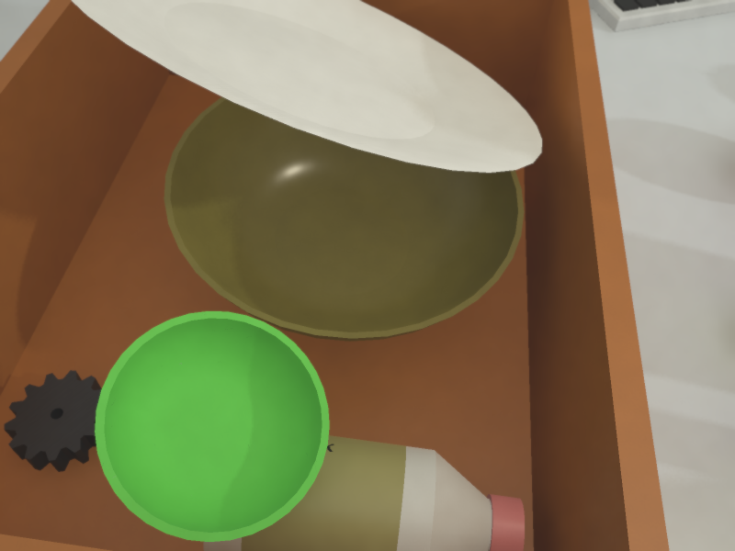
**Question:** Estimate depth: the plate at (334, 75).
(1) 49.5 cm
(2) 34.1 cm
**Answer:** (2) 34.1 cm

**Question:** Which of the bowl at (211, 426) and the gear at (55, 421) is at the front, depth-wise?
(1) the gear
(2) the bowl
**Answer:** (2) the bowl

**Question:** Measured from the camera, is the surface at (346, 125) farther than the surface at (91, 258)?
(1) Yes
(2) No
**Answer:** (2) No

